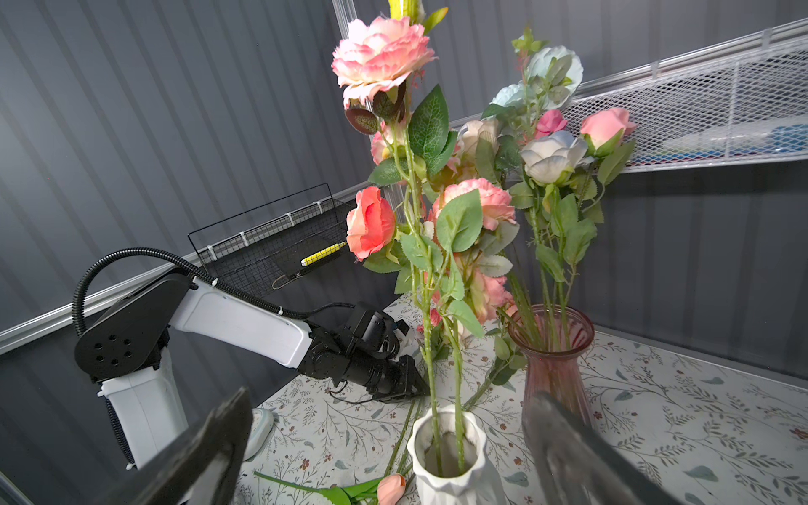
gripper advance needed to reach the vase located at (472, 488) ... 5.9 centimetres.
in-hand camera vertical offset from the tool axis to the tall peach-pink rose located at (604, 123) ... 5.7 centimetres up.
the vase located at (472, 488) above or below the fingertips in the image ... Below.
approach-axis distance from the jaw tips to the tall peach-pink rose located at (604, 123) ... 31.7 centimetres.
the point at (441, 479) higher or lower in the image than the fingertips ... Lower.
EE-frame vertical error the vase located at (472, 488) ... 17.9 centimetres down.
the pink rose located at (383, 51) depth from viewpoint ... 18.2 centimetres.
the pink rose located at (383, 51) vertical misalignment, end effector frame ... 11.0 centimetres up.
